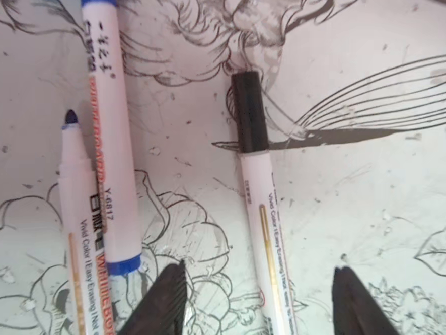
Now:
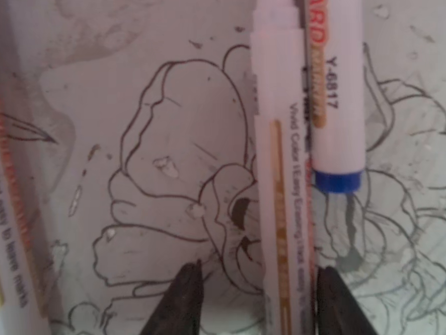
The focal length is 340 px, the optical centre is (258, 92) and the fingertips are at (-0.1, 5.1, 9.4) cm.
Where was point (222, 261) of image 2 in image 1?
out of view
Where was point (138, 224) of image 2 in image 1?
out of view
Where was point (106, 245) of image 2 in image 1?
out of view
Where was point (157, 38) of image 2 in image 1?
out of view
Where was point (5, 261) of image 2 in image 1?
out of view
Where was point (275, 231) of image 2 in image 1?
[76, 309]
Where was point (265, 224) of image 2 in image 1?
[72, 305]
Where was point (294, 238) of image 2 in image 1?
[89, 311]
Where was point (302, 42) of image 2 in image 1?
[94, 179]
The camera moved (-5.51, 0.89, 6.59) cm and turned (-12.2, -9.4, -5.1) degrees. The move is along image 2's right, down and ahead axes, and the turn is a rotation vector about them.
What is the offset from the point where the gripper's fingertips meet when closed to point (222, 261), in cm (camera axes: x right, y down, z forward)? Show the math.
Same point in image 1: out of view, so can't triangulate
Depth ≈ 9.7 cm
Right of the camera ≈ -1.0 cm
Down from the camera ≈ 4.5 cm
From the fingertips = (right, down, depth) − fingertips = (-1.0, 4.5, 9.7) − (-0.1, 5.1, 9.4) = (-0.9, -0.6, 0.3) cm
Between the fingers? maybe
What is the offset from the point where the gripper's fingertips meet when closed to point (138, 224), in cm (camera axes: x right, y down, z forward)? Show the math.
Same point in image 1: out of view, so can't triangulate
Depth ≈ 9.5 cm
Right of the camera ≈ -3.3 cm
Down from the camera ≈ 3.5 cm
From the fingertips = (right, down, depth) − fingertips = (-3.3, 3.5, 9.5) − (-0.1, 5.1, 9.4) = (-3.2, -1.6, 0.1) cm
Between the fingers? maybe
